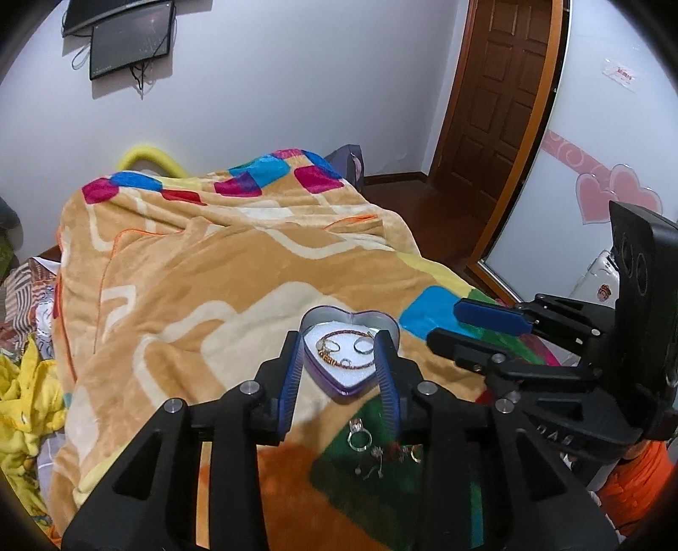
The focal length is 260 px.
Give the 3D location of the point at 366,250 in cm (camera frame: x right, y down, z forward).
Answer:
(4.2, -3.7, 41.2)

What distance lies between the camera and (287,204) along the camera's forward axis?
623mm

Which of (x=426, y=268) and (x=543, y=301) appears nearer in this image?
(x=543, y=301)

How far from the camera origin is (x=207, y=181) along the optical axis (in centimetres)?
63.3

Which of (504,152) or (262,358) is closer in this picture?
(262,358)

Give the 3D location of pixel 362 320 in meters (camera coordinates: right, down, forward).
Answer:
(0.025, 0.050, 0.279)

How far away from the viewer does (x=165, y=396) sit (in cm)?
18.6

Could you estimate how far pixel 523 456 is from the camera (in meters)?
0.043

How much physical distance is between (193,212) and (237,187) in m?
0.201

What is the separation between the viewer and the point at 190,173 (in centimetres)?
113.9

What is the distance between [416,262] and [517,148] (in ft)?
5.292

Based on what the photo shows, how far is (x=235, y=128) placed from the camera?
1.119 meters

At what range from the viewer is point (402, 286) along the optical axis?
342 millimetres

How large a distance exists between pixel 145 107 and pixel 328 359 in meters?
1.338

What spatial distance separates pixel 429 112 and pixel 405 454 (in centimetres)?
220.8

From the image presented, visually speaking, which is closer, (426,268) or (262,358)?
(262,358)

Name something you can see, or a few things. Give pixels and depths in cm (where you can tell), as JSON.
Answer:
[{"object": "braided bracelet", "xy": [345, 363]}, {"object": "wooden door", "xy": [504, 98], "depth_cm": 119.7}, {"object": "purple heart-shaped tin", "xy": [384, 324]}, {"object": "tan patterned blanket", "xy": [212, 271], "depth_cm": 29.6}]

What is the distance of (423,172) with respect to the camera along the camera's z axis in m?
2.131
